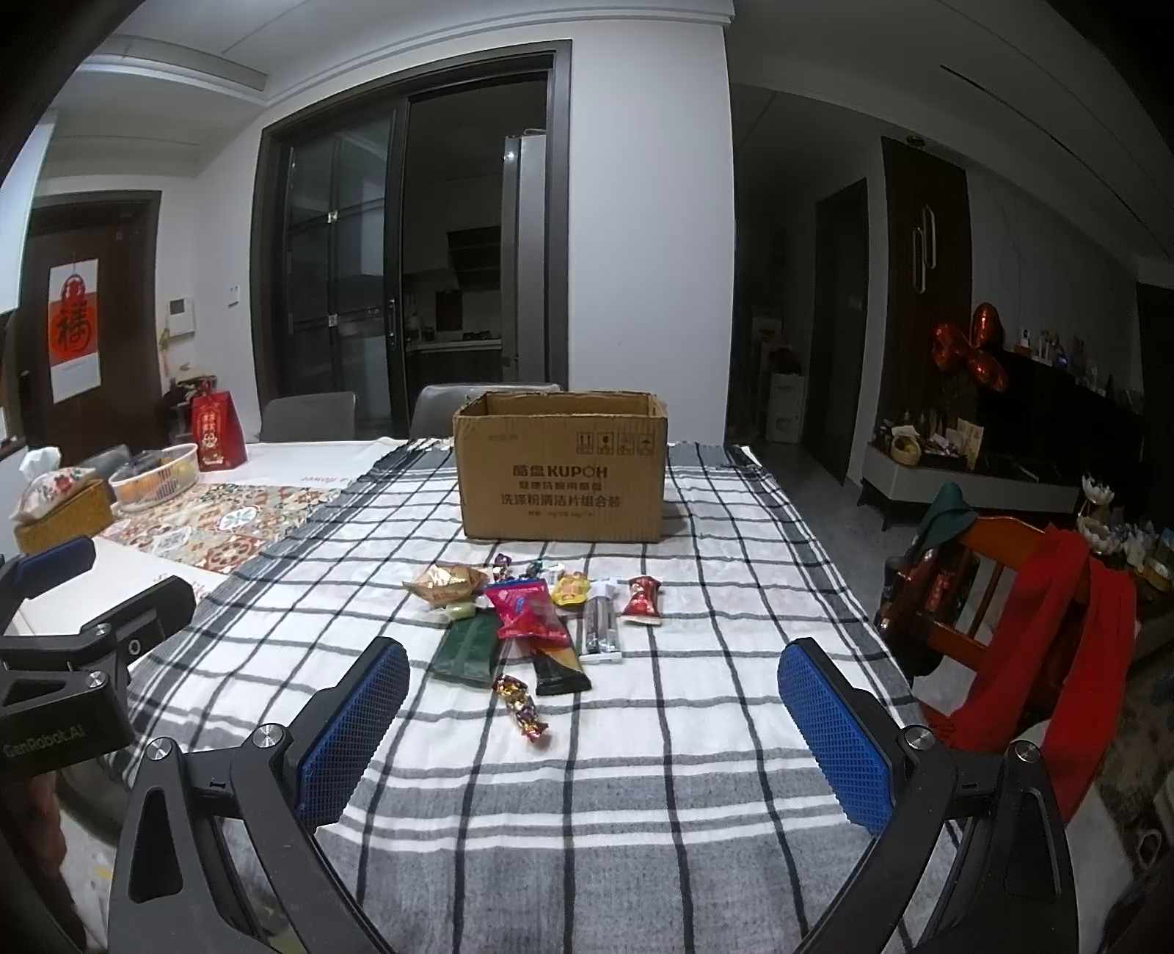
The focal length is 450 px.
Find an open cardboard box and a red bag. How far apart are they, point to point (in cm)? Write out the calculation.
Open cardboard box: pixel (562, 467), depth ≈ 48.5 cm
Red bag: pixel (524, 610), depth ≈ 35.2 cm
Gap across the image ≈ 12.7 cm
Depth gap = 48.5 − 35.2 = 13.3 cm
Straight-line distance = √(gap across the image² + depth gap²) = √(12.7² + 13.3²) = 18.4 cm
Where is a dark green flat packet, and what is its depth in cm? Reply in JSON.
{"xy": [464, 645], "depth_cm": 34.4}
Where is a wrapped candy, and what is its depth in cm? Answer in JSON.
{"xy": [522, 706], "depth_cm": 28.7}
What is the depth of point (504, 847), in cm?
19.5
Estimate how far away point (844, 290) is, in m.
2.548
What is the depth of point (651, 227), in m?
1.369
